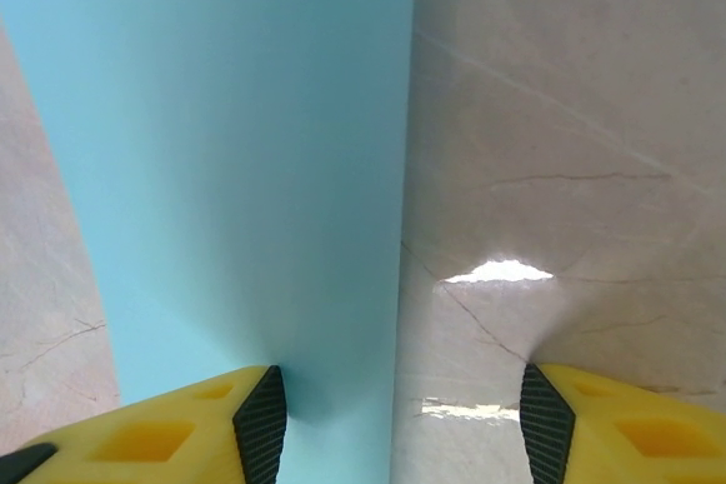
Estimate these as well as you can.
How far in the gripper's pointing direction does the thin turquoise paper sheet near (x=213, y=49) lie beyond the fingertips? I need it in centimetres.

2.1

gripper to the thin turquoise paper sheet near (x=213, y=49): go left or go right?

left

